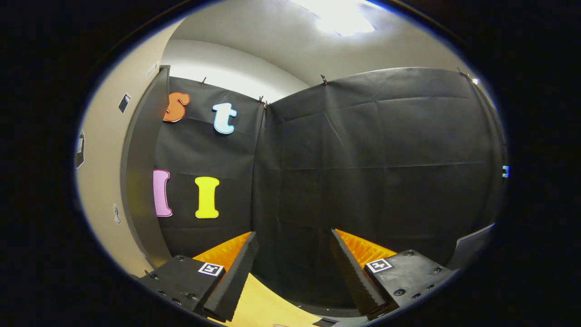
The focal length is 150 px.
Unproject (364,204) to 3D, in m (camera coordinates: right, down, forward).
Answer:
(0.312, 0.182, 0.549)

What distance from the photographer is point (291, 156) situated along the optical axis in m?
0.833

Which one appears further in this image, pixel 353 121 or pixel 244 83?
pixel 244 83

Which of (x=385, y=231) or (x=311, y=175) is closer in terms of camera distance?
(x=385, y=231)

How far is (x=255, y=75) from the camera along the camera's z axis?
1.098 m

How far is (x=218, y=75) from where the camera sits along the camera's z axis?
0.814 metres

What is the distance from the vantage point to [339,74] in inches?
62.38

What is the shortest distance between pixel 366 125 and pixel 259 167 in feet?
2.365

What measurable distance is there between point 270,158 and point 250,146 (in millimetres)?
173

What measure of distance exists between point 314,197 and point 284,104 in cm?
73.2

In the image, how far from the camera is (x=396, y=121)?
0.491 m

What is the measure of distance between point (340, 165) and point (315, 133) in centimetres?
24.5

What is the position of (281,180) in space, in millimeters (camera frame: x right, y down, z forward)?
(-57, 88, 854)

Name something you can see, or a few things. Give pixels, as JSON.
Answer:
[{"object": "yellow bench", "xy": [268, 304]}]

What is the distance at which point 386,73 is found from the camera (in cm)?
50.4

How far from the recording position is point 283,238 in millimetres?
788

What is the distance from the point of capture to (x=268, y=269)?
0.821 m

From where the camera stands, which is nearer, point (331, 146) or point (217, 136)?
point (331, 146)
